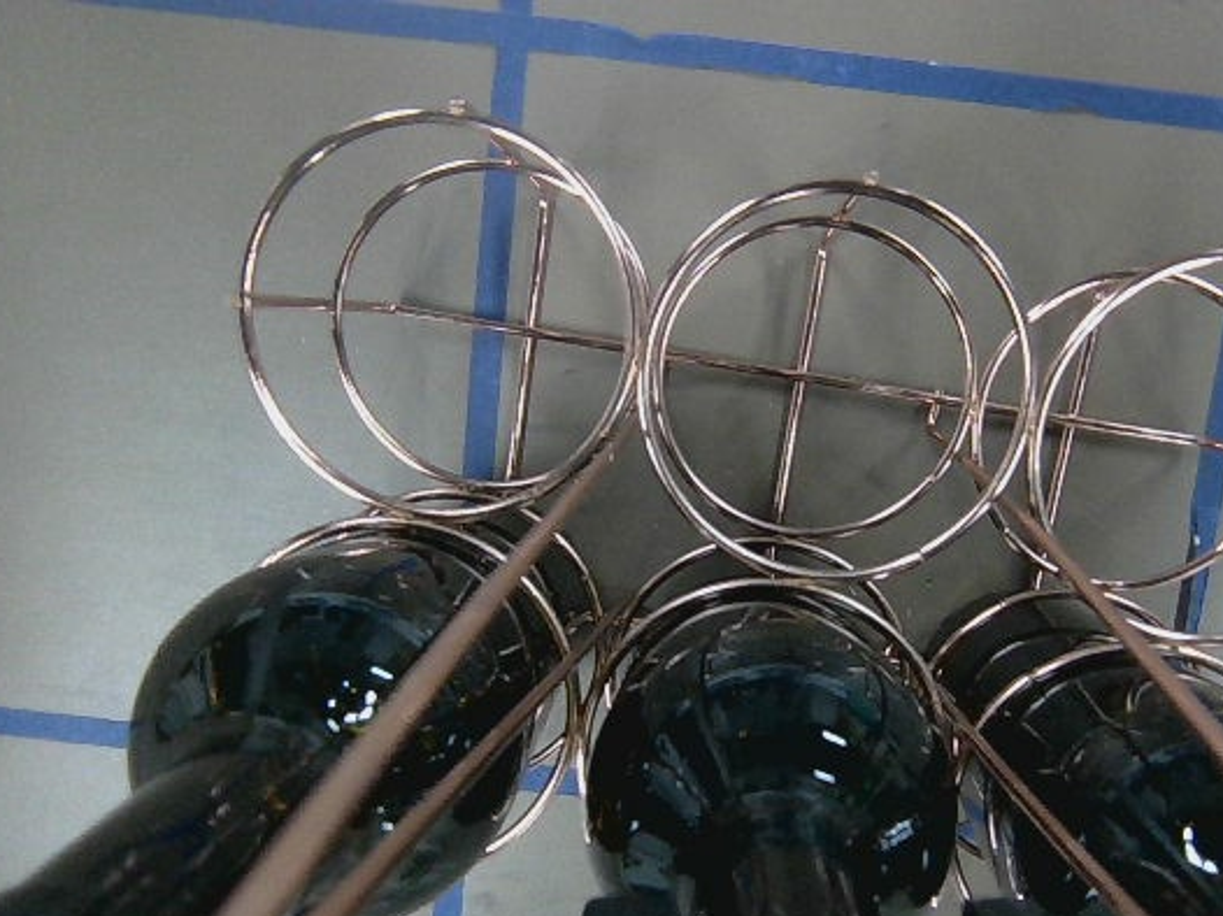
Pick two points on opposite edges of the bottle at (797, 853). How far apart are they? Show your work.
Actual size ≈ 6.5 cm
Edge pixels: (610, 853), (949, 853)
Size in pixels = 949 - 610 = 339 px
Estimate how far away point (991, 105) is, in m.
0.329
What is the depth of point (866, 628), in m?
0.259
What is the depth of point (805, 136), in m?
0.331
